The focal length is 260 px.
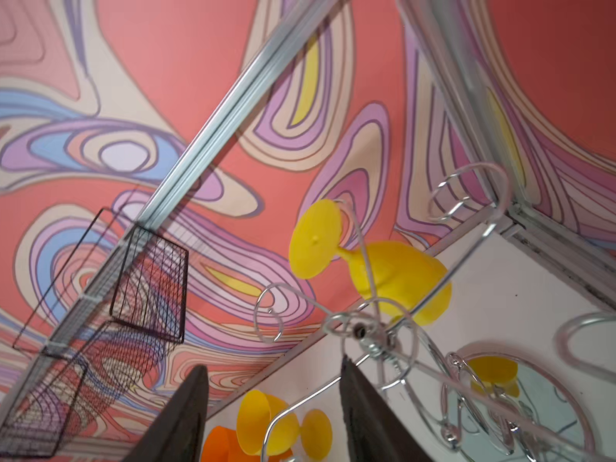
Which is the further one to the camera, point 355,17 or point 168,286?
point 168,286

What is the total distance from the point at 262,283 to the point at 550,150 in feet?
1.53

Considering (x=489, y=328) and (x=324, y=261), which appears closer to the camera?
(x=324, y=261)

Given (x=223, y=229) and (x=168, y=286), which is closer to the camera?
(x=223, y=229)

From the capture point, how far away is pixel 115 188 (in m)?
0.35

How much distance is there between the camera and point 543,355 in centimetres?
38.9

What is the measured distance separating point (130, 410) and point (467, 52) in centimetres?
103.6

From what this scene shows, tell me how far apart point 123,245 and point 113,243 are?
0.252ft

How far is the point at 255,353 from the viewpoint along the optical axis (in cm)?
66.1

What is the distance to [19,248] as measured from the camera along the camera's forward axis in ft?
1.17

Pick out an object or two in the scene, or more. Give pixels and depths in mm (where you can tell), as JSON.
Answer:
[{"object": "yellow wine glass", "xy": [400, 279]}, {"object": "rack", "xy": [359, 332], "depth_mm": 180}]

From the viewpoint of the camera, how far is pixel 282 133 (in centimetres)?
37.3

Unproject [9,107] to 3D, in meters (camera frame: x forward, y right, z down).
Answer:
(0.264, -0.366, -0.143)

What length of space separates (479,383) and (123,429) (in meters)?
0.95

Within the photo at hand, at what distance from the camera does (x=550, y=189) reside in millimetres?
434

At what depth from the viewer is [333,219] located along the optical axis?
254 millimetres

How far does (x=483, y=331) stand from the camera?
1.441ft

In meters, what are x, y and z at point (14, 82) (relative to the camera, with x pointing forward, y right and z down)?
(0.254, -0.344, -0.165)
